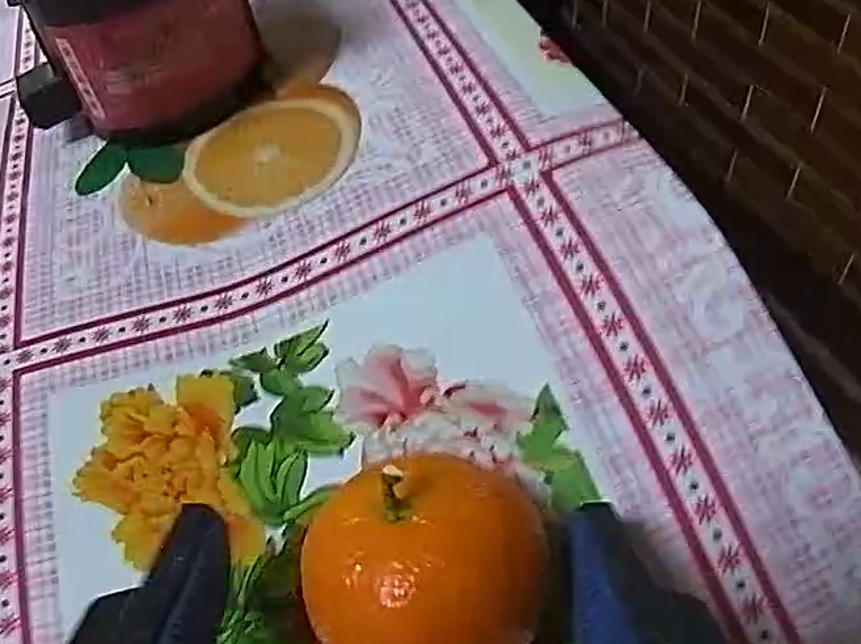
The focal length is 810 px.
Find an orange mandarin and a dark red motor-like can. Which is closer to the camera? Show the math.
Orange mandarin: pixel (425, 575), depth ≈ 10.4 cm
Dark red motor-like can: pixel (143, 32), depth ≈ 18.2 cm
Depths: 10.4 < 18.2
Answer: orange mandarin
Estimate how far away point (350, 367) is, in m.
0.16
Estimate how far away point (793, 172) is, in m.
0.83
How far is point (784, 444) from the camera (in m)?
0.13
